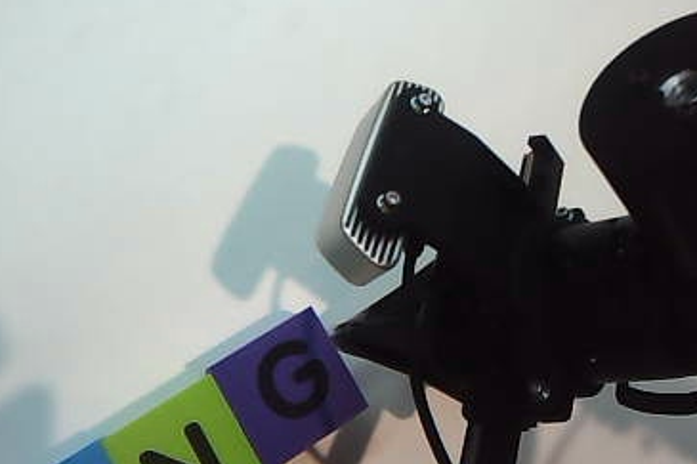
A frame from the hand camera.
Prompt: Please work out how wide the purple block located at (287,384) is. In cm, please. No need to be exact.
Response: 5 centimetres

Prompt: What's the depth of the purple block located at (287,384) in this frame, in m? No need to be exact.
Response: 0.37 metres

